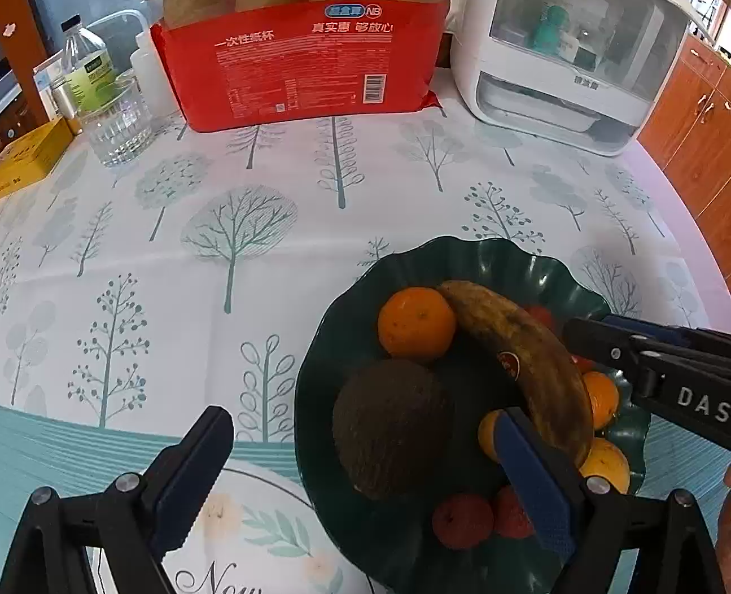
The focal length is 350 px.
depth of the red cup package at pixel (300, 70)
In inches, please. 11.2 in
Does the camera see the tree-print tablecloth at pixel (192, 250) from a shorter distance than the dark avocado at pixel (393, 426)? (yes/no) no
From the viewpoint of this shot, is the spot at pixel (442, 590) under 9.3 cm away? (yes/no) no
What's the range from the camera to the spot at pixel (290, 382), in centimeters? 21.0 cm
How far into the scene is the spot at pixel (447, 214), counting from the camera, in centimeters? 28.4 cm
